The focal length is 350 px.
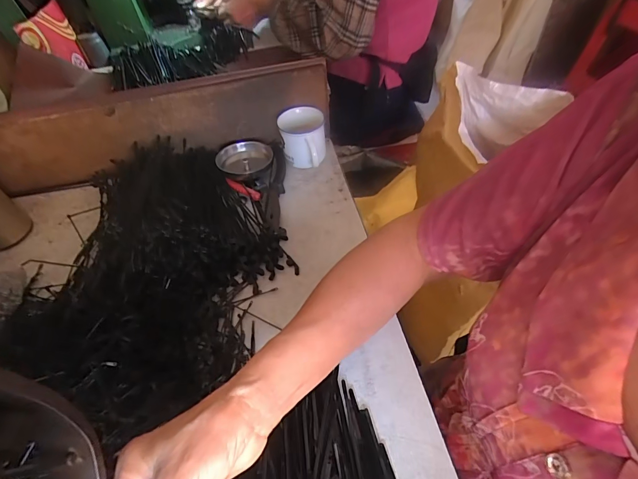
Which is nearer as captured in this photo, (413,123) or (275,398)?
(275,398)

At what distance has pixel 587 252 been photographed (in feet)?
0.614

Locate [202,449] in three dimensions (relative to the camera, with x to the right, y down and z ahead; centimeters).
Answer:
(-6.8, 12.2, 20.6)

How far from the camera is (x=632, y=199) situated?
173mm

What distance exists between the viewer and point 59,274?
428 mm

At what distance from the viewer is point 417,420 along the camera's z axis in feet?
0.964

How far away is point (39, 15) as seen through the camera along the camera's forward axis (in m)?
0.689

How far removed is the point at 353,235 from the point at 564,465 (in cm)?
28.2

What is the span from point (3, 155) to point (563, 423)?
67.4 centimetres

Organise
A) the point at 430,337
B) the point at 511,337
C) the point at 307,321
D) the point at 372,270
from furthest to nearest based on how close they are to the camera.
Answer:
1. the point at 430,337
2. the point at 372,270
3. the point at 307,321
4. the point at 511,337

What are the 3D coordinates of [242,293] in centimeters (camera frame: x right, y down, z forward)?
(-8.3, 5.9, 38.6)

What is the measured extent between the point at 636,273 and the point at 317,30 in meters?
0.688

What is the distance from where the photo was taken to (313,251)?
41.9 cm

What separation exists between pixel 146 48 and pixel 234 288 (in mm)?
666

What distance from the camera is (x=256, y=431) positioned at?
0.232m

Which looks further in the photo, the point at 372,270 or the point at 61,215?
the point at 61,215

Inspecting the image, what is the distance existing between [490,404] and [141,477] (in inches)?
8.86

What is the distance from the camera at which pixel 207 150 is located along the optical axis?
0.542 m

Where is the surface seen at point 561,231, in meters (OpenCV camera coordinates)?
(0.144, -0.005, 0.211)

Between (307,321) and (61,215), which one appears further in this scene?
(61,215)

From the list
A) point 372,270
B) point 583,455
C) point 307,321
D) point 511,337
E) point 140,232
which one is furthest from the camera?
point 140,232

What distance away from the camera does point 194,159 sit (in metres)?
0.514

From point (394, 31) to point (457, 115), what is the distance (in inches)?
8.44
